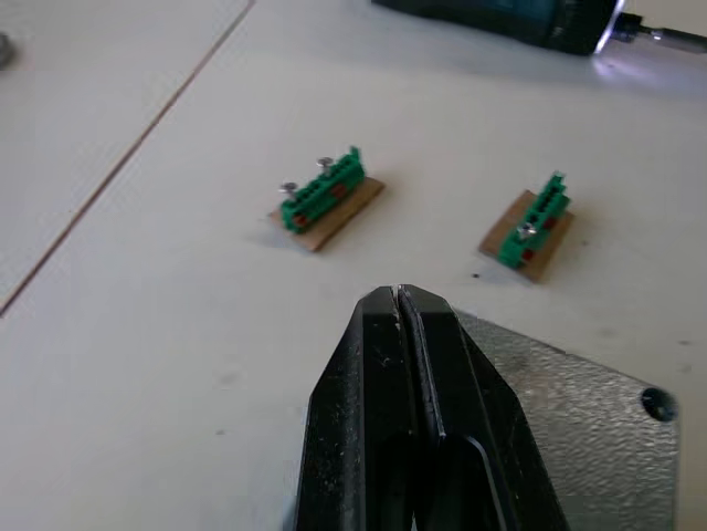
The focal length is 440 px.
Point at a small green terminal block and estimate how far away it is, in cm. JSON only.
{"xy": [526, 238], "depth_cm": 17.4}
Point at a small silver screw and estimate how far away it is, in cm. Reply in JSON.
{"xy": [288, 188], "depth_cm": 18.0}
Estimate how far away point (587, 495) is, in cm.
8.7
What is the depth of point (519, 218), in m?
0.196
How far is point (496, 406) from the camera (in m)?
0.066
